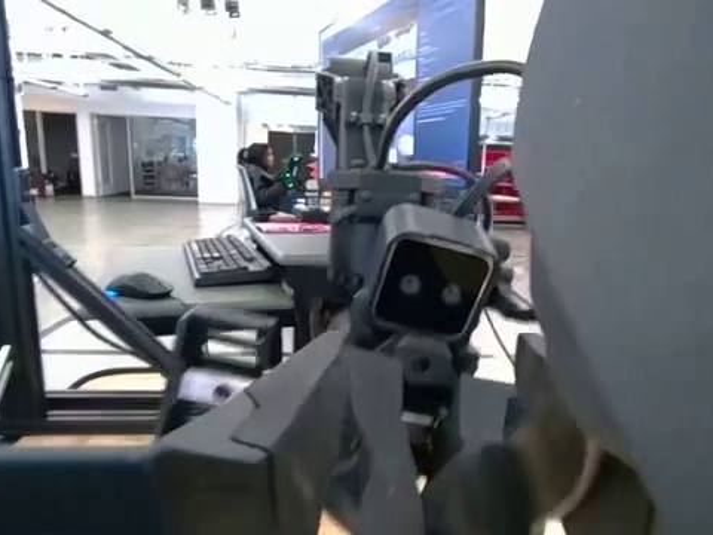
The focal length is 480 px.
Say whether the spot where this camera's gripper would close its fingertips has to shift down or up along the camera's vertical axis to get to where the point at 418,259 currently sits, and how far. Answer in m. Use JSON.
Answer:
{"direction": "up", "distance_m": 0.022}

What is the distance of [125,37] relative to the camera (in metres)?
4.386

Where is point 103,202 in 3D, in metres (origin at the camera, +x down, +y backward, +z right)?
(-0.595, -4.589, -2.326)

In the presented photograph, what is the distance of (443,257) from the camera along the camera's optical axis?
0.198m

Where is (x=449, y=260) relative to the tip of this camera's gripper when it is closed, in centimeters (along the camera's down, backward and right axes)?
(-2.2, -9.1, 2.1)

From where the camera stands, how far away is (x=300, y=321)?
35.55 inches

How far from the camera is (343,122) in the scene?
1.285 feet

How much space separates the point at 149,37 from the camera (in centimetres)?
438.0

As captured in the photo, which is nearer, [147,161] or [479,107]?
[479,107]

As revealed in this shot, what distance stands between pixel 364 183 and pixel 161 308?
26.56 inches

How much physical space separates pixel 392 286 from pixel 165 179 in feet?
16.089

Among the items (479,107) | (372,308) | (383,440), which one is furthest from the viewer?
(479,107)

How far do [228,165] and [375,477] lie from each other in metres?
4.652

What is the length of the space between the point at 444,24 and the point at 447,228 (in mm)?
771

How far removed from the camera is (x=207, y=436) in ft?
0.204

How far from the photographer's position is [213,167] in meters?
4.542

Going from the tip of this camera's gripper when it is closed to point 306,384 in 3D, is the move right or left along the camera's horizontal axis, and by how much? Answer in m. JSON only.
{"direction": "left", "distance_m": 0.026}

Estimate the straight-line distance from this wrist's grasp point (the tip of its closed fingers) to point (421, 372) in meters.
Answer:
0.095

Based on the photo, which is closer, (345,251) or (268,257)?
(345,251)

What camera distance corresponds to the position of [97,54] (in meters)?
4.448

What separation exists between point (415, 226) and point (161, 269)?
975 millimetres

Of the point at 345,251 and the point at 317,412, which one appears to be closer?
the point at 317,412

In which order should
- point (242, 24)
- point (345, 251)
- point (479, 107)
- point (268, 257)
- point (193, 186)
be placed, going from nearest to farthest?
point (345, 251) < point (479, 107) < point (268, 257) < point (242, 24) < point (193, 186)

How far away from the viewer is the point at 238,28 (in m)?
4.316

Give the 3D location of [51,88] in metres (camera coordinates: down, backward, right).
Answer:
(-1.633, -4.563, -2.777)

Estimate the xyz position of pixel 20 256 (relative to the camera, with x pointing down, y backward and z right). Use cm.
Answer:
(-1.1, -52.3, -35.0)

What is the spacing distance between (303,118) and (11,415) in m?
4.109
